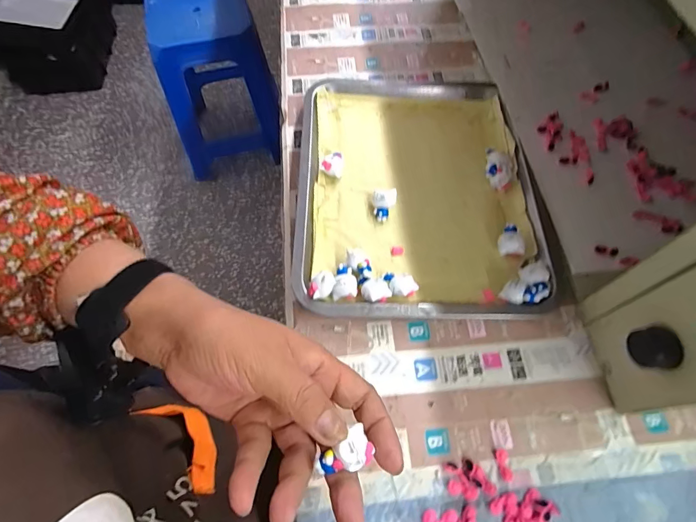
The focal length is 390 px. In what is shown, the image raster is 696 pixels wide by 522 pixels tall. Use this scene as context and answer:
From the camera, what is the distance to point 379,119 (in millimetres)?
493

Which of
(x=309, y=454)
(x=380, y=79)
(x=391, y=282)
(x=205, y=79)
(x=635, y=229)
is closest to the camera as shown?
(x=309, y=454)

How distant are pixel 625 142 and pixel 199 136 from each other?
1085mm

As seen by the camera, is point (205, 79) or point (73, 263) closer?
point (73, 263)

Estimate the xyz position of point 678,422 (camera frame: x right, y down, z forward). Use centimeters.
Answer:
(28.7, 14.0, 34.1)

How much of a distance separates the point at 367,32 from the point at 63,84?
1.555m

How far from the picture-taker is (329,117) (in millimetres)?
490

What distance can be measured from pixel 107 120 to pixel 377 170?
4.851ft

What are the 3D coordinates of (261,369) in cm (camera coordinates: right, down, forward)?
(-4.8, 6.1, 22.1)

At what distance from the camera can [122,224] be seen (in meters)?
0.308

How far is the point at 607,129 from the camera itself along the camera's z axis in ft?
1.580

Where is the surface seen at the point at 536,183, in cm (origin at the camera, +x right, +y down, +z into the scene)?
(21.4, -8.8, 44.5)

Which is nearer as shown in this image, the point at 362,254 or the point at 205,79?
the point at 362,254

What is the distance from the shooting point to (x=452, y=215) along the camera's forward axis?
1.419 feet

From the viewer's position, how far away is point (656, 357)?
0.280 meters

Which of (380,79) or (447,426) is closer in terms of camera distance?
(447,426)

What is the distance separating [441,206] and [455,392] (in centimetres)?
19.9

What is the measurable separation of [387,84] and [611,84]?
0.302m

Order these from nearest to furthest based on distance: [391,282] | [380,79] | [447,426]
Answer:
[447,426] → [391,282] → [380,79]

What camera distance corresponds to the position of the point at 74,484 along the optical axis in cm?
21.0

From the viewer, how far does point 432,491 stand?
314mm

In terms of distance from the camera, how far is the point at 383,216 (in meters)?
0.422

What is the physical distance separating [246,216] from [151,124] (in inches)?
22.87
